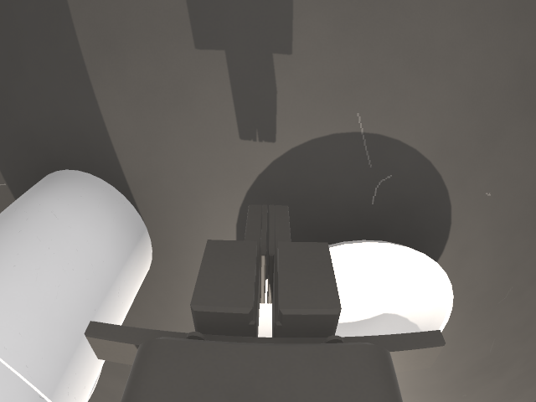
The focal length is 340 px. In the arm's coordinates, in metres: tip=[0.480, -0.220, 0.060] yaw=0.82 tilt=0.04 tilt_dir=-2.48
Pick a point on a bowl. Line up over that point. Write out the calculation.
Bowl: at (383, 291)
Where the gripper would land: (271, 196)
Offset right in the image: about 0.067 m
Offset up in the image: about -0.058 m
Image right, in the arm's axes = (cos(yaw), sin(yaw)) = (cos(0.82), sin(0.82)) = (0.682, 0.731)
Image up, in the arm's axes = (-sin(yaw), cos(yaw)) = (-0.731, 0.682)
Move = offset right * image right + offset up * image up = 0.067 * (0.682, 0.731) + (-0.058) * (-0.731, 0.682) = (0.088, 0.009) m
Target = tip + move = (0.480, -0.220) + (0.088, 0.009) = (0.568, -0.211) m
Length of the move = sqrt(0.088^2 + 0.009^2) = 0.088 m
Lined up to begin with (within 0.02 m)? 0.088 >= 0.02, so no
